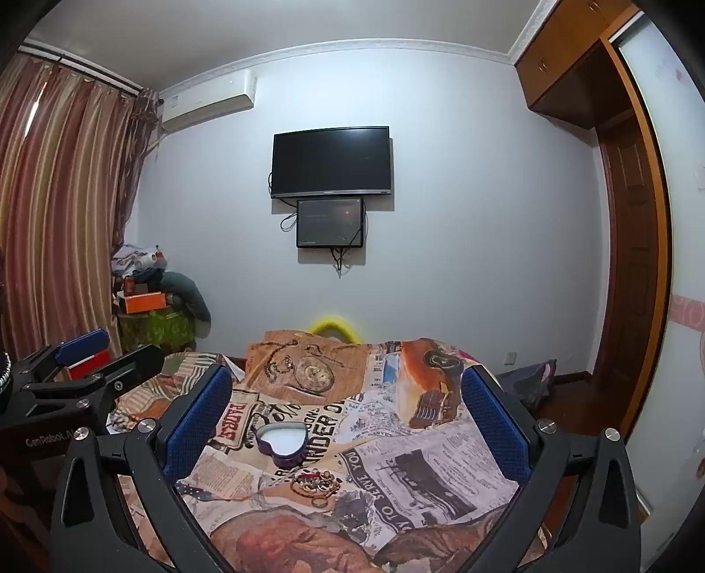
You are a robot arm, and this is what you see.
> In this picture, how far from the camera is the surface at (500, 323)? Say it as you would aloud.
Five feet
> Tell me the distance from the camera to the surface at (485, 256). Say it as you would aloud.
Five feet
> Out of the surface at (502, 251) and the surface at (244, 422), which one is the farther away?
The surface at (502, 251)
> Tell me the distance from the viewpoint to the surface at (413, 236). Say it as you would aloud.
Five feet
